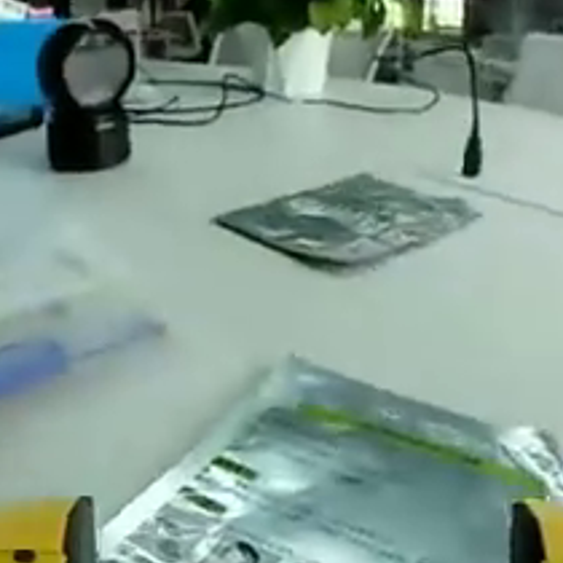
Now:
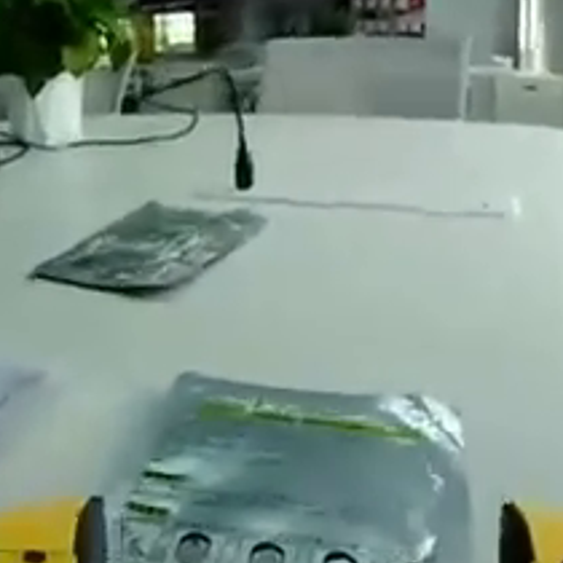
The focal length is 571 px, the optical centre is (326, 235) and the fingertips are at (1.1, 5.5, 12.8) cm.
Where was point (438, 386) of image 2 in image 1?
out of view
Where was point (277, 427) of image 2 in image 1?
[382, 442]
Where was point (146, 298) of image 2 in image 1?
[322, 270]
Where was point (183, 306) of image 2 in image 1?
[358, 287]
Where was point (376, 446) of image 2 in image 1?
[487, 488]
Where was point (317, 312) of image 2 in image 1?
[498, 325]
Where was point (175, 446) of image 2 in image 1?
[263, 437]
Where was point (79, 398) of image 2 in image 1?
[193, 359]
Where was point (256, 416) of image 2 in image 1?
[362, 424]
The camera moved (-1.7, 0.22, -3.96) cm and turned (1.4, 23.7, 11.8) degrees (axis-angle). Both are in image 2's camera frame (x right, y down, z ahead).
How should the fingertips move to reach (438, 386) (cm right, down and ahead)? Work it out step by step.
Same point in image 1: out of view, so can't triangulate
Depth by eye ~ 24.2 cm
Right of the camera ~ 4.9 cm
Down from the camera ~ 6.7 cm
Offset = (right, down, depth) - fingertips = (4.9, 6.7, 24.2) - (1.1, 5.5, 12.8) = (3.8, 1.2, 11.4) cm
Between the fingers? no
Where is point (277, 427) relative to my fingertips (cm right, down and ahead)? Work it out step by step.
Same point in image 1: (382, 442)
Lens distortion: too large to triangulate
Depth by eye ~ 20.2 cm
Right of the camera ~ -1.8 cm
Down from the camera ~ 7.1 cm
Offset = (right, down, depth) - fingertips = (-1.8, 7.1, 20.2) - (1.1, 5.5, 12.8) = (-2.9, 1.6, 7.4) cm
Between the fingers? no
